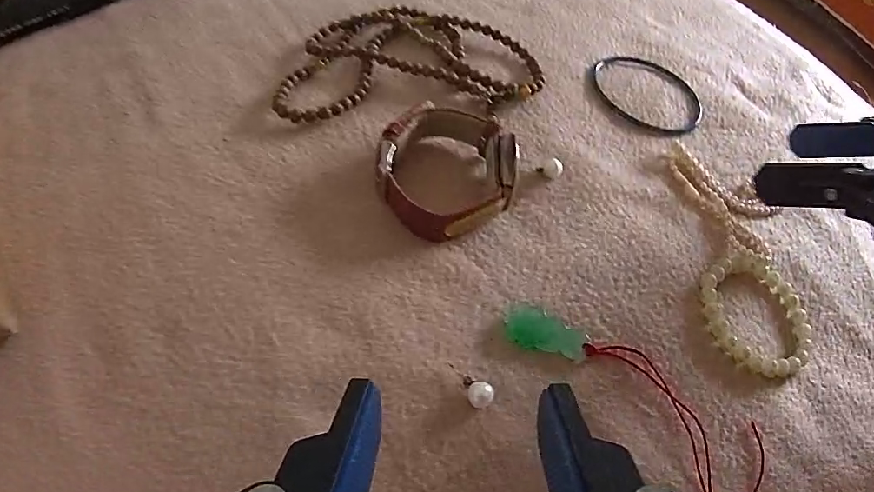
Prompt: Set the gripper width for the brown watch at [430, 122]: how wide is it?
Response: 5.6 cm or so.

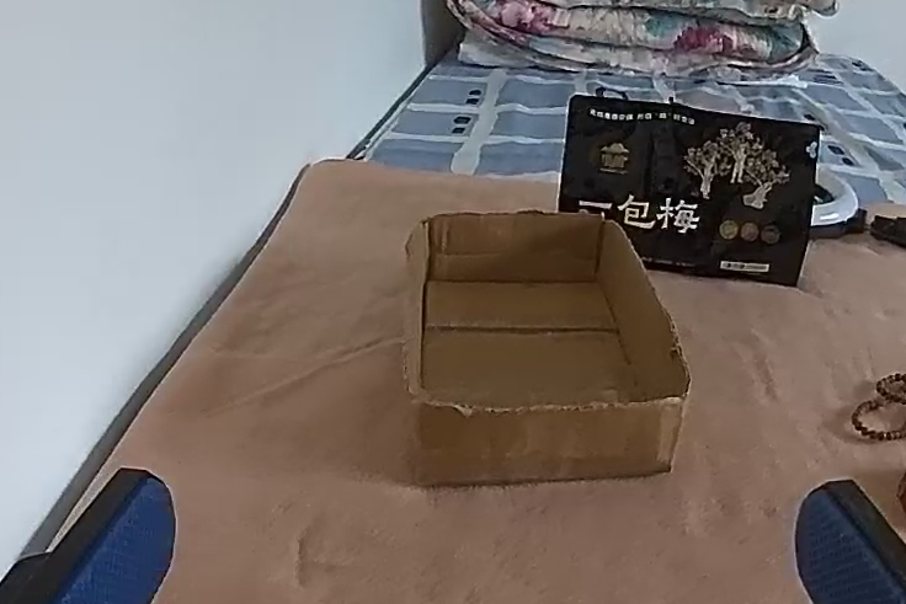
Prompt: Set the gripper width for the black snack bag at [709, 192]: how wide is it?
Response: 14.8 cm or so.

